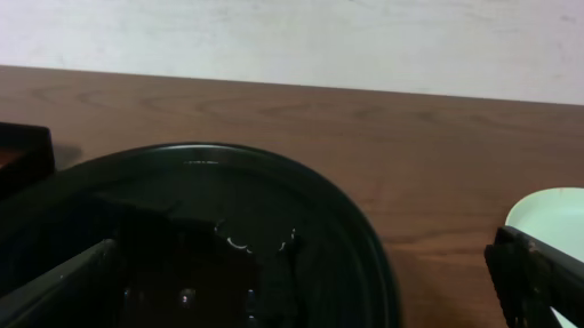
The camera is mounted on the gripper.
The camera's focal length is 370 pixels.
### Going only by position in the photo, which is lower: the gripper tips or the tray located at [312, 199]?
the gripper tips

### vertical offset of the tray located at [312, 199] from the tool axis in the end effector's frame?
14.1 cm down

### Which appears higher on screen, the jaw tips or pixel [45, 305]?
the jaw tips

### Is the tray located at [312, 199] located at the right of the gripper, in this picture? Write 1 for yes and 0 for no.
1

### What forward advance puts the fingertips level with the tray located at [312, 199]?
22.8 cm

